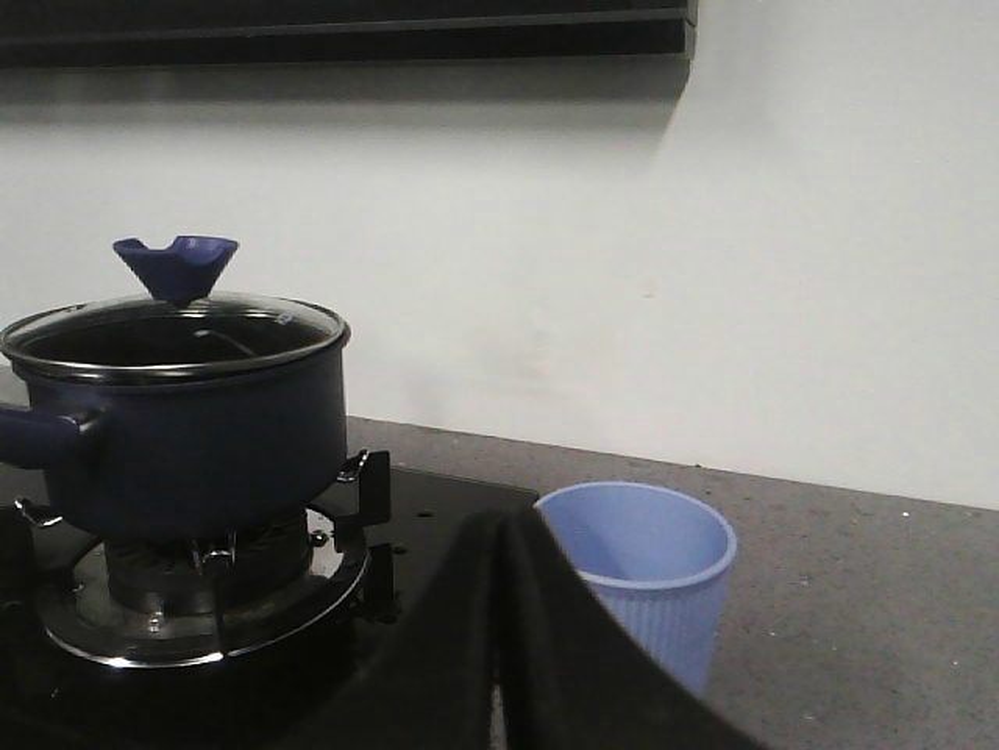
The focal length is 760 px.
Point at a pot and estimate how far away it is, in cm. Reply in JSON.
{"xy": [184, 414], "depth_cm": 35.4}
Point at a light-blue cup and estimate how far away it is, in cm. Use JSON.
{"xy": [653, 550], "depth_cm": 34.3}
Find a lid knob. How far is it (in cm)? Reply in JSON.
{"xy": [178, 274], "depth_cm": 40.8}
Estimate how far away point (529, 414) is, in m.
0.657
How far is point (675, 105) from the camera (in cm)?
55.6
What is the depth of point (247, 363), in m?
0.361
